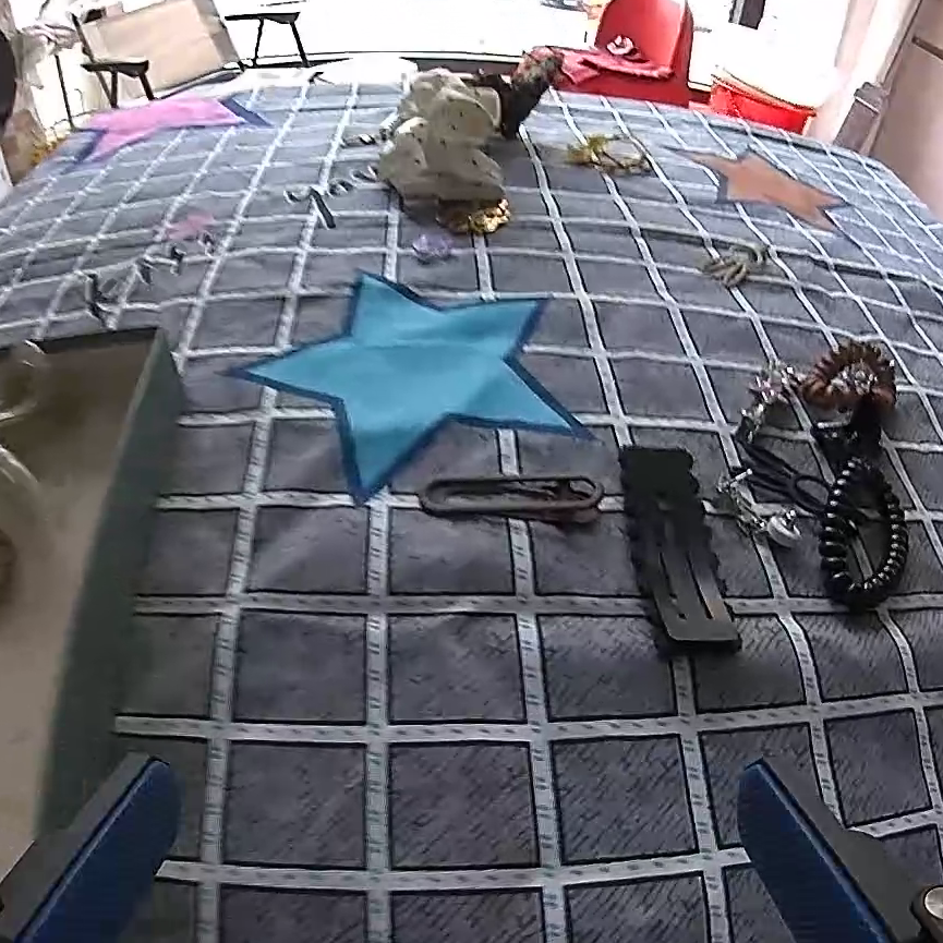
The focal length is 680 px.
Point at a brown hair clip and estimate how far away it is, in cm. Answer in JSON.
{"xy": [515, 496], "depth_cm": 21.9}
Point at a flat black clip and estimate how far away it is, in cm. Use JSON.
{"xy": [678, 561], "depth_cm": 20.5}
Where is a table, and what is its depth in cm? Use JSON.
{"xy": [449, 801], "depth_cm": 16.5}
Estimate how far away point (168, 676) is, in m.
0.178
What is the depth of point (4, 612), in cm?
18.1
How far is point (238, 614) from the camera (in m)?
0.190
